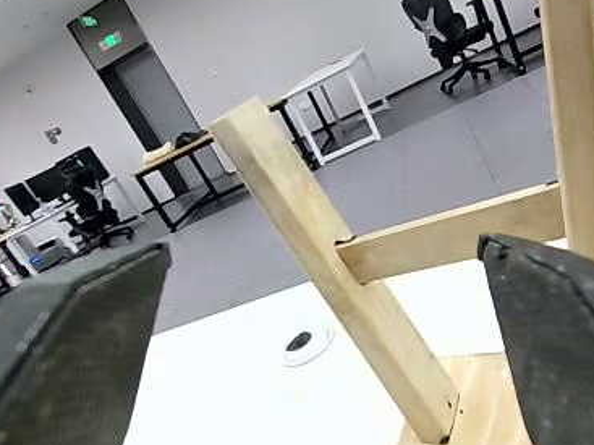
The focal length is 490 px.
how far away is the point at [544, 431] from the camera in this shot 7.9 cm
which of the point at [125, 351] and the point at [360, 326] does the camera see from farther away the point at [360, 326]
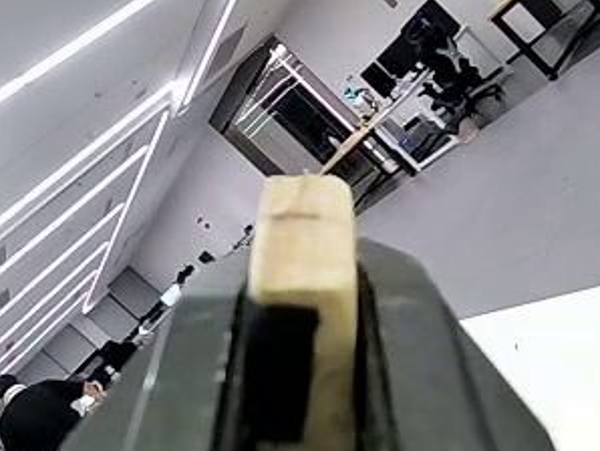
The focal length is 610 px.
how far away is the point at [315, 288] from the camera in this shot 7.2 cm
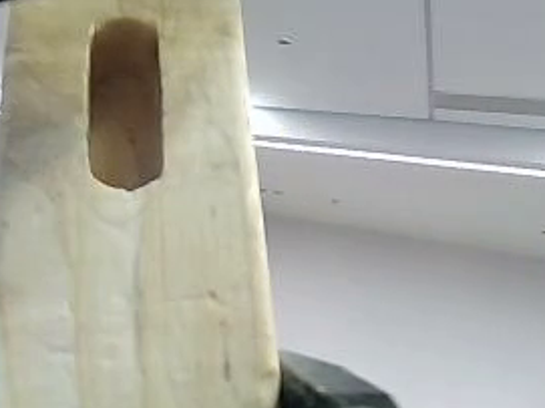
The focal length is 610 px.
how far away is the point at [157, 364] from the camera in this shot 7.7 cm
